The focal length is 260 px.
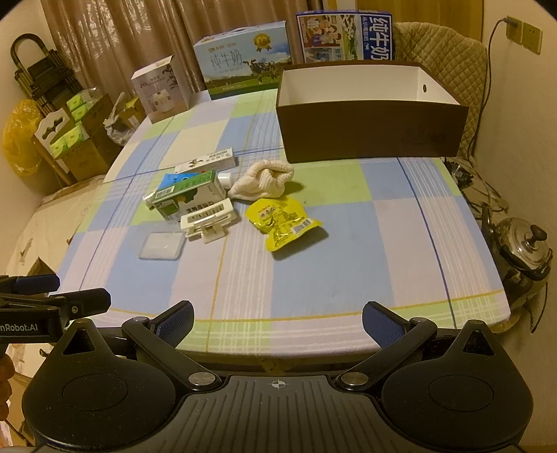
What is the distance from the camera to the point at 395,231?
33.9 cm

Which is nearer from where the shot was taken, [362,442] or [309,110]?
[362,442]

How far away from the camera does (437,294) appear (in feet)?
0.895

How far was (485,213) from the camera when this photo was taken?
0.525 m

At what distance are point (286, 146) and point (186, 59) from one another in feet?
4.690

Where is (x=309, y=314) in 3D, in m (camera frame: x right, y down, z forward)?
(0.036, 0.084, 0.295)

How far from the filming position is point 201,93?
0.801 meters

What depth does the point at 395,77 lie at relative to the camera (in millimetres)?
499

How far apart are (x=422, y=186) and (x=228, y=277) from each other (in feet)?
1.107

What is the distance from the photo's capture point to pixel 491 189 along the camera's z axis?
2.424ft

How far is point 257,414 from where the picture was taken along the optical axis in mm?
46

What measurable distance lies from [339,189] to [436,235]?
0.169 m

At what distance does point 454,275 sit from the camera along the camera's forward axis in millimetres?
281

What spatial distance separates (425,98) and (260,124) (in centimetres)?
41.3

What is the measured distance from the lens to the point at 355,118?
0.376 meters

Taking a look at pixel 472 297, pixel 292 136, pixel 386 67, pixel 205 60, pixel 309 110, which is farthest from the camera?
pixel 205 60

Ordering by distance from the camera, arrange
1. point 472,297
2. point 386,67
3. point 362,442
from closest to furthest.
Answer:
point 362,442 < point 472,297 < point 386,67

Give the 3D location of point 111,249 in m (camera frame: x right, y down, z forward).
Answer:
(-0.316, 0.015, 0.423)

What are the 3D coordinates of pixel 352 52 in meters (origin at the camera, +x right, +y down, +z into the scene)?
(0.221, -0.567, 0.607)

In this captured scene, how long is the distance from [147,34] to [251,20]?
2.256ft

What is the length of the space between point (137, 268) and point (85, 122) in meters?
1.144

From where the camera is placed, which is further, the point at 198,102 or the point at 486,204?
the point at 198,102

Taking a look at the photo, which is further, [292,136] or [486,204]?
[486,204]
